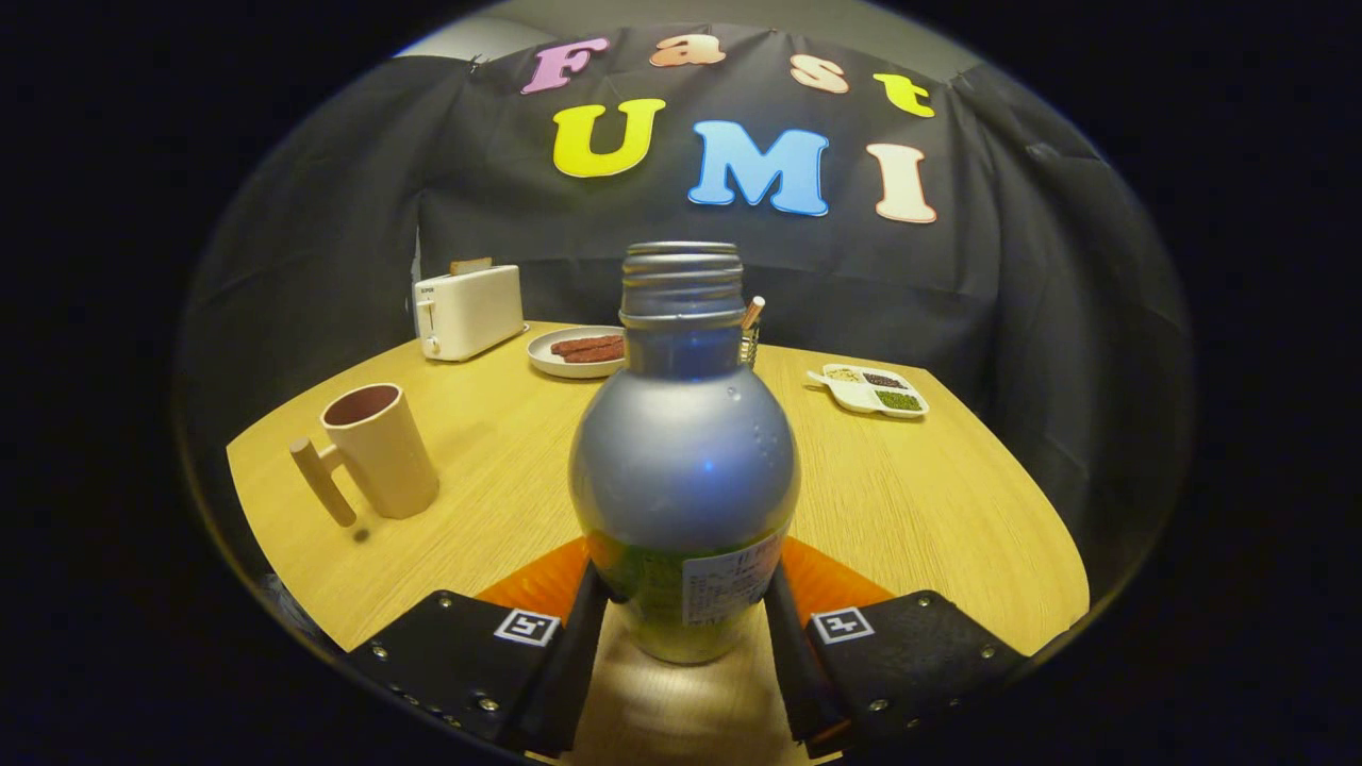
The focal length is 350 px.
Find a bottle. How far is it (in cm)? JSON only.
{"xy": [683, 469], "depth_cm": 7.0}
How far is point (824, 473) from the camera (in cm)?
30.0
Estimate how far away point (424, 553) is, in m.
0.177
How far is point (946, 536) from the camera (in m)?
0.204
